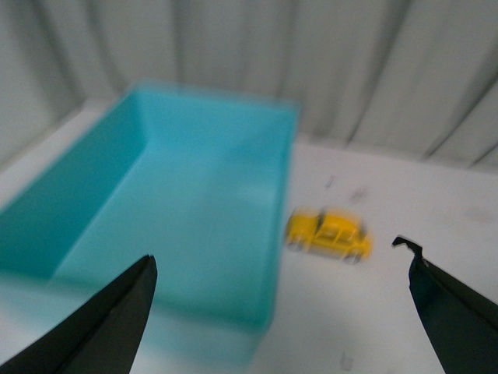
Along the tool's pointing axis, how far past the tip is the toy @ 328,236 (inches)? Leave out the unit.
8.3

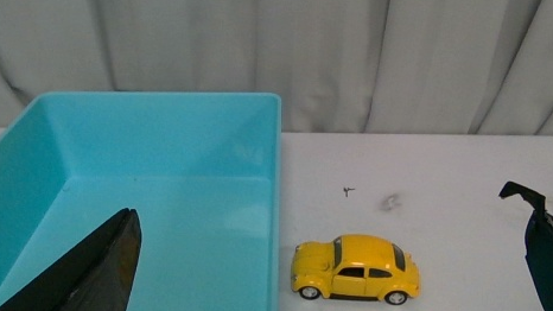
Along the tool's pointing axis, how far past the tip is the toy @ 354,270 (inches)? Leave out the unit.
7.0

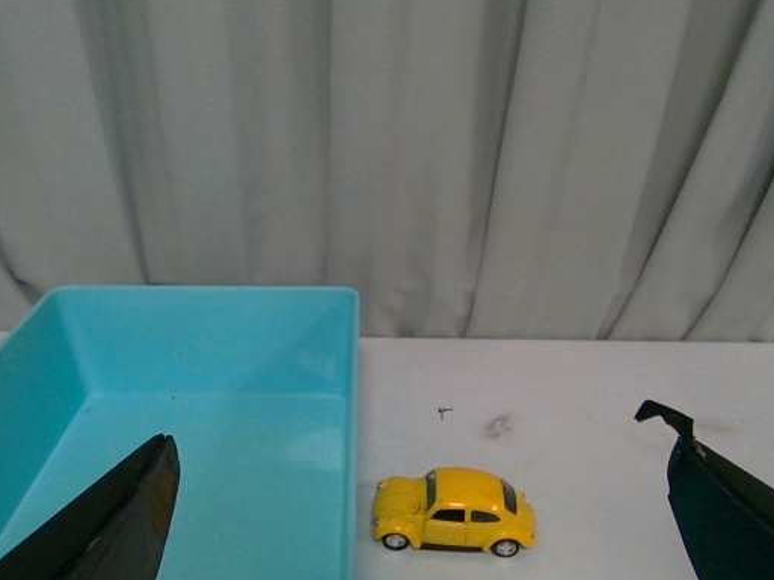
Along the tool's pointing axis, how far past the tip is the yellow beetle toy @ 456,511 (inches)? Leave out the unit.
7.1

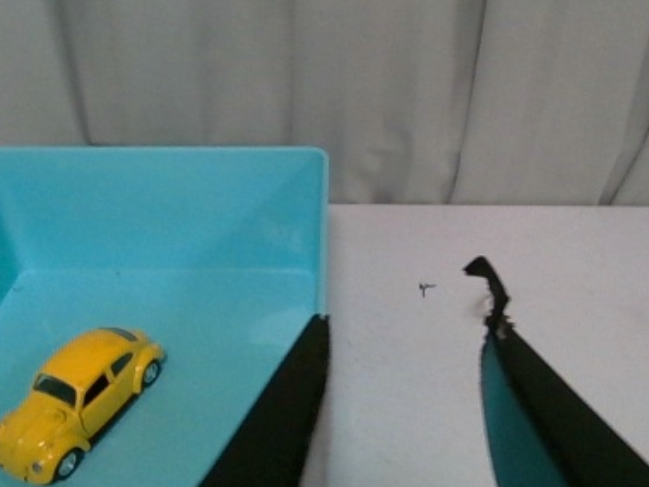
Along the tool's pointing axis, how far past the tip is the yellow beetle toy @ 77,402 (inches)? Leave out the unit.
6.8

